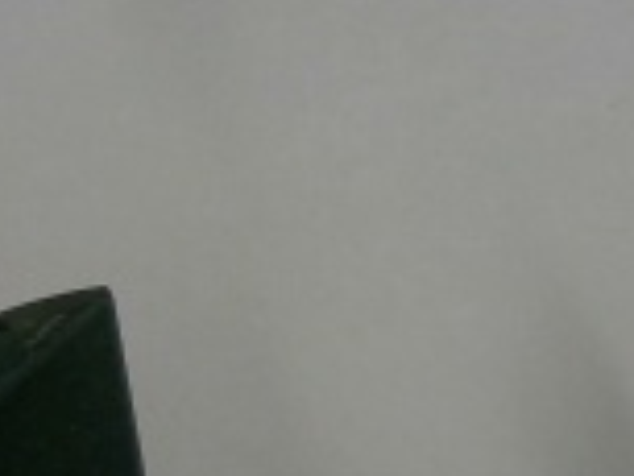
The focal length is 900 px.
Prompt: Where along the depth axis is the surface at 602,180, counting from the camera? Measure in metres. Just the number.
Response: 0.20

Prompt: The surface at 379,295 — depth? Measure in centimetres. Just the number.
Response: 20

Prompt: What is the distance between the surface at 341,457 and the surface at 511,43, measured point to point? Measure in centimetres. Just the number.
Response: 11

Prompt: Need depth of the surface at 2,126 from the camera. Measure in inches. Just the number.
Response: 10

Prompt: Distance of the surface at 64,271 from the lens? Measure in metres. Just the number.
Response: 0.22

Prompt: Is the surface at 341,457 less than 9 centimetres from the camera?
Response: no

